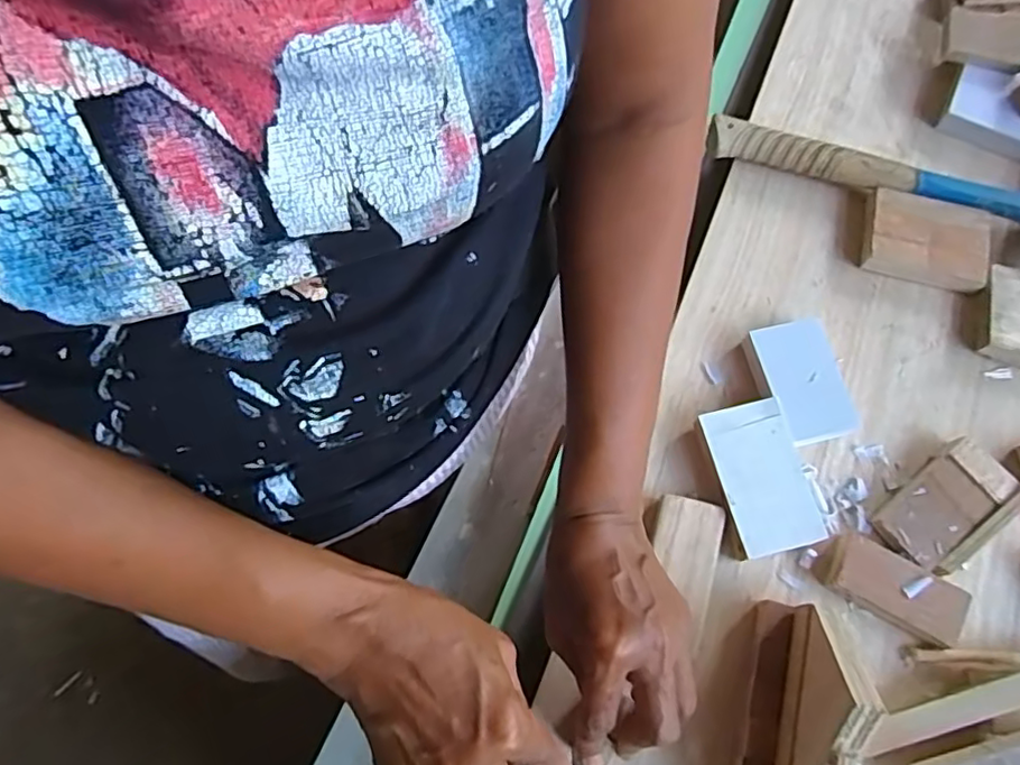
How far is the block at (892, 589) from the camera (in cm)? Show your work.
Opposite edges: (822, 549), (963, 626)
Actual span across the line of sight: about 9.7 cm
Span in the image = sqrt((963 - 822)^2 + (626 - 549)^2) = 161 px
Focal length: about 660 px
Depth = focal length * actual span / span in the image = 660 * 9.7 / 161 = 39.8 cm
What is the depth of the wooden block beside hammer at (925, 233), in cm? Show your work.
Opposite edges: (863, 226), (990, 257)
Actual span across the line of sight: about 9.5 cm
Span in the image = sqrt((990 - 863)^2 + (257 - 226)^2) = 131 px
Depth = focal length * actual span / span in the image = 660 * 9.5 / 131 = 47.9 cm
